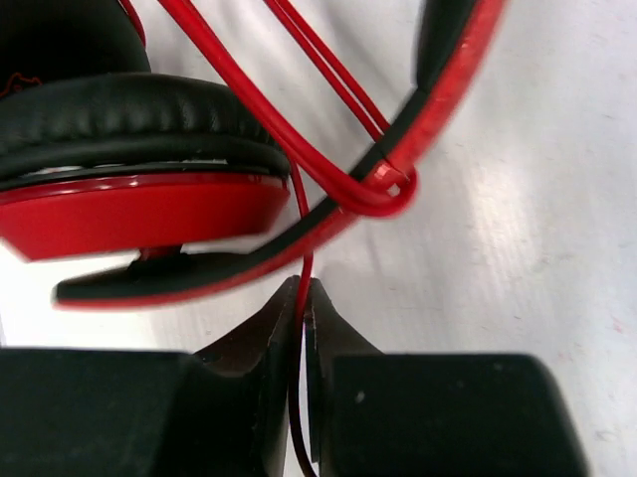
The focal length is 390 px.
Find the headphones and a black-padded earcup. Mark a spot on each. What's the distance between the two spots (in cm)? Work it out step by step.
Headphones: at (124, 156), depth ≈ 8.4 cm
Black-padded earcup: at (126, 118), depth ≈ 8.3 cm
Difference across the image ≈ 0.8 cm
Depth difference = 8.4 - 8.3 = 0.1 cm
Straight-line distance = √(difference across the image² + depth difference²) = √(0.8² + 0.1²) = 0.8 cm
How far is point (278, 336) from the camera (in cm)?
8.8
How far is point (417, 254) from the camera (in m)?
0.155
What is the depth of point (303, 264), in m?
0.154
